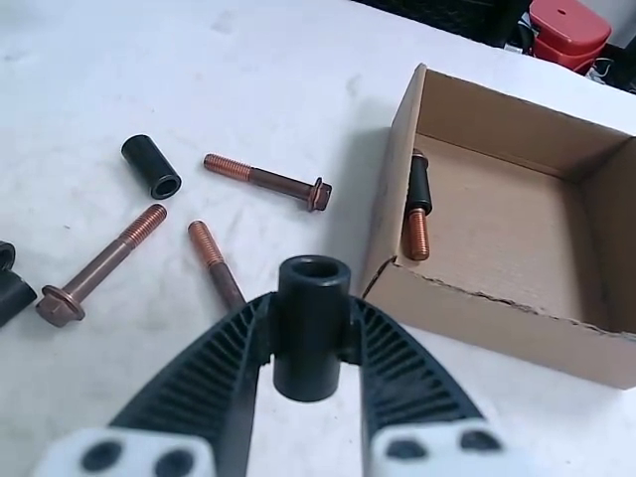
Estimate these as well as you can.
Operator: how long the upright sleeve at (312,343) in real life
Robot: About 4.2 cm.
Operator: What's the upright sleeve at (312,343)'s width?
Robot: Roughly 1.9 cm.
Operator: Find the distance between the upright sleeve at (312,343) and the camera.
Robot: The camera is 12.1 cm from the upright sleeve at (312,343).
